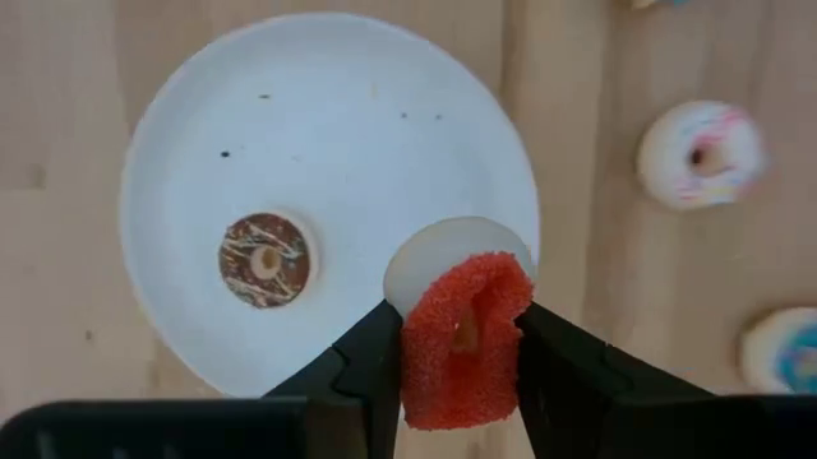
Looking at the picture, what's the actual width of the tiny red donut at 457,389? Approx. 2.5 centimeters.
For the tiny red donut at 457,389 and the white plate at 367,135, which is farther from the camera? The white plate.
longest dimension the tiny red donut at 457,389 Approx. 3.9 centimeters.
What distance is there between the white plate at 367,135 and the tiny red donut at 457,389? Approx. 13.9 centimeters.
